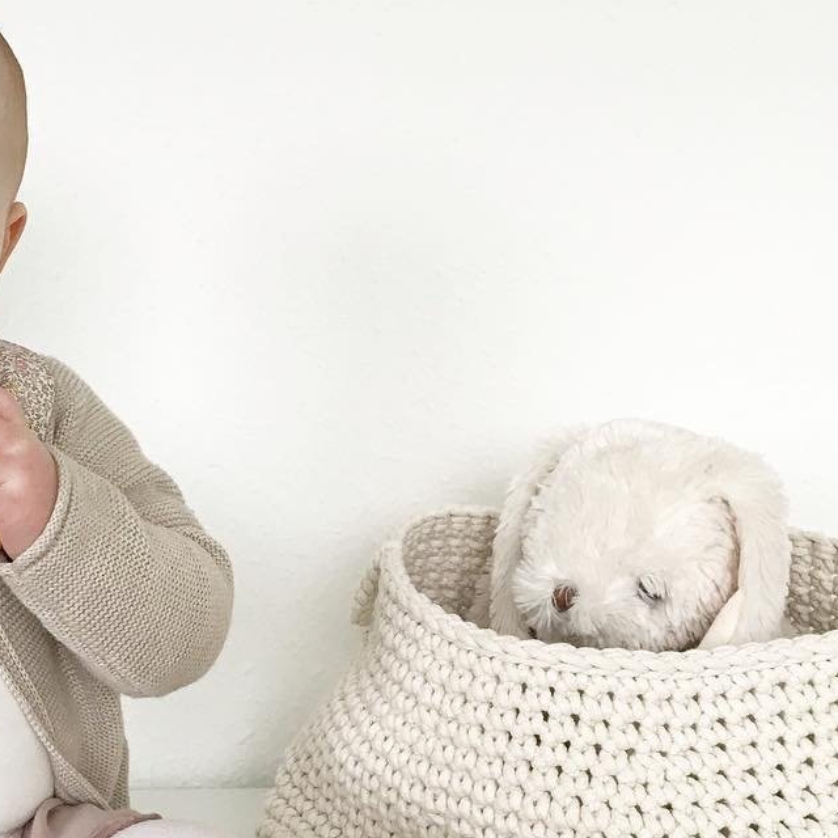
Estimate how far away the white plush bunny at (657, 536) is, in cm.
101.7
